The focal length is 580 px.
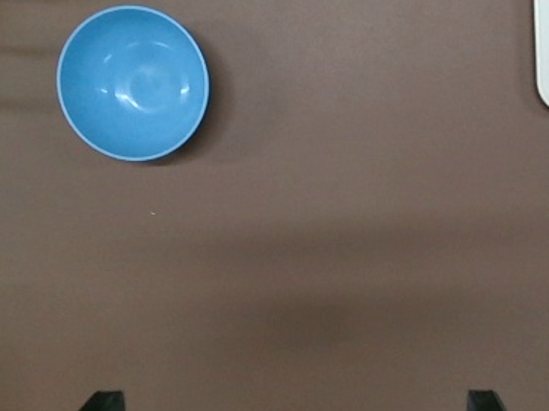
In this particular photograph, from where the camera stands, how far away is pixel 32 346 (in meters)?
0.627

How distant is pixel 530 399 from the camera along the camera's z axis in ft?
1.866

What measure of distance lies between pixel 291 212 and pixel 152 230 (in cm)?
14.0

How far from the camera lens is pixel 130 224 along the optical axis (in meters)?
0.592

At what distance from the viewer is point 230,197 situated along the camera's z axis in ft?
1.884

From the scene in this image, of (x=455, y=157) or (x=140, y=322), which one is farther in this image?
(x=140, y=322)

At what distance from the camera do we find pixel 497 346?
564 millimetres

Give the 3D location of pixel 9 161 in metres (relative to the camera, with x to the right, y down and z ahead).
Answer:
(-0.260, -0.044, 0.597)

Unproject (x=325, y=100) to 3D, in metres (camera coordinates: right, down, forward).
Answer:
(0.050, -0.100, 0.547)

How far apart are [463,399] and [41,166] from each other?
0.484 metres

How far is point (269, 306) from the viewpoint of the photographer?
58.7cm

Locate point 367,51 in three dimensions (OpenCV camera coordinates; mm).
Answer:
(88, -146, 535)

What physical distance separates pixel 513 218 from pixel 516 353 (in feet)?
0.457

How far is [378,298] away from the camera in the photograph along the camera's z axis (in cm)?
57.2

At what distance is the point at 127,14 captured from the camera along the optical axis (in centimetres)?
51.3

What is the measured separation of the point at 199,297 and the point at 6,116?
25.9cm

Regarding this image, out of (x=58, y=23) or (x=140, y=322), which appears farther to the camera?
(x=140, y=322)

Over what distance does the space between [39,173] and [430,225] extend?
389mm

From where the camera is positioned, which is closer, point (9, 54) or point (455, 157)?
point (455, 157)

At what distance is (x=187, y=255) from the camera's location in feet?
1.934

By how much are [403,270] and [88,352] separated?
33.3 cm
